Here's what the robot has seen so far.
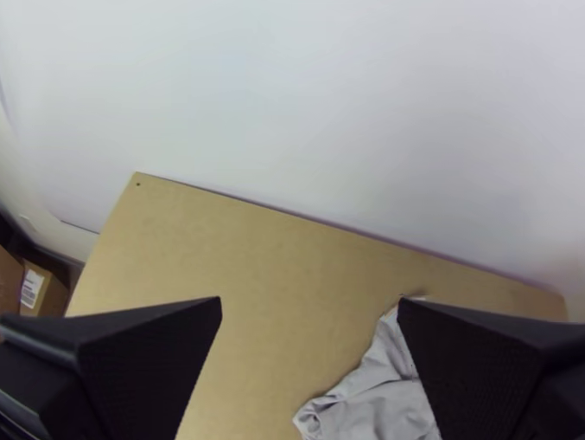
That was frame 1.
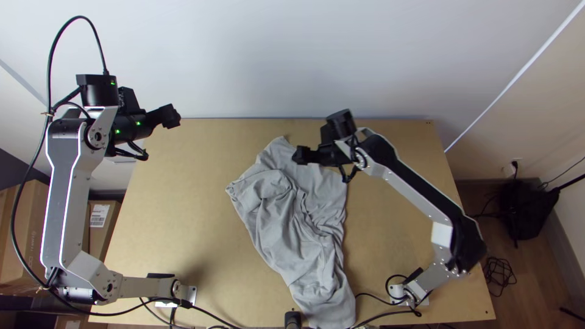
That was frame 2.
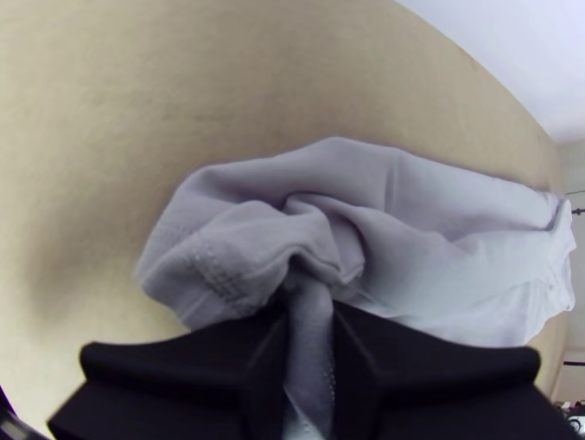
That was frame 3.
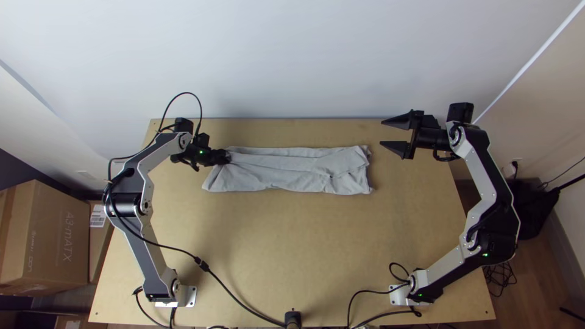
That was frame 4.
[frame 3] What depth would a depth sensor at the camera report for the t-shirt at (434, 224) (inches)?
6.4
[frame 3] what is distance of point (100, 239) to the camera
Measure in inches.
3.4
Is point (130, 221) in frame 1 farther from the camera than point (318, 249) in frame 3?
yes
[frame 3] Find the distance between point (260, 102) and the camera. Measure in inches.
4.8
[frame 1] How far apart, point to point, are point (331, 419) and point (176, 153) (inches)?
19.0
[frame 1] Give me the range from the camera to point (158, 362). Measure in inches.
2.5
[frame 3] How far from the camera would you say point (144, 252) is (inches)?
3.7
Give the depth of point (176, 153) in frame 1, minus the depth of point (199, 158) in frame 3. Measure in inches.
14.4
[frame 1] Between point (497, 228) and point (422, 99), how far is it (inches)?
13.7
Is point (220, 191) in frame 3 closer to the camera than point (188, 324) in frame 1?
no
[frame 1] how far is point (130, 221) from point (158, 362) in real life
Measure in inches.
18.4
